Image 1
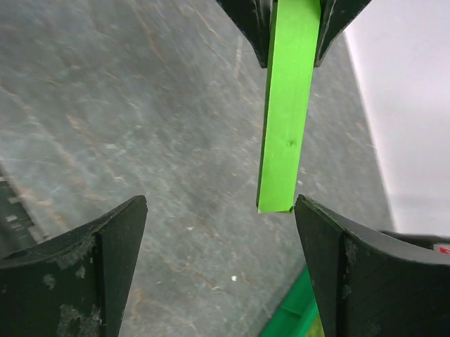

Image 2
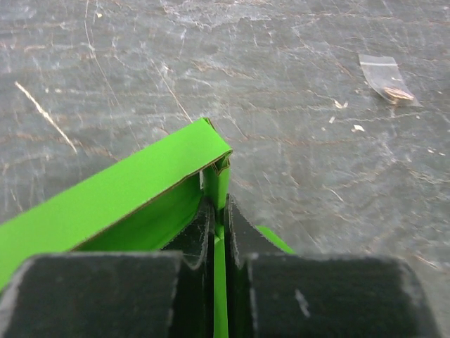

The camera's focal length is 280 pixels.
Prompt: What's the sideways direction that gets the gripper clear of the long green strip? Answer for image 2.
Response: right

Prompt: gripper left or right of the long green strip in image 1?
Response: left

